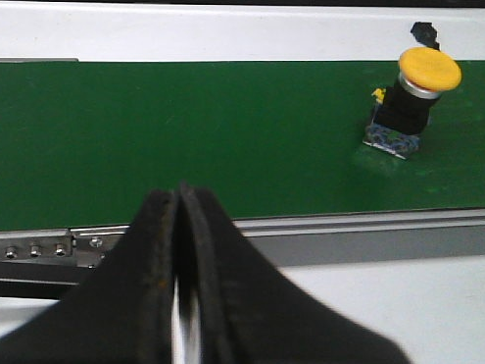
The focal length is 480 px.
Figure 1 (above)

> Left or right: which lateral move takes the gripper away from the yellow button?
Left
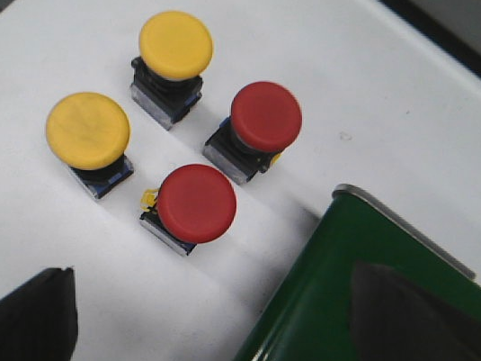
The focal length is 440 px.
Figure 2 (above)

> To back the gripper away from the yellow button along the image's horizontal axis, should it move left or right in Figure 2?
Right
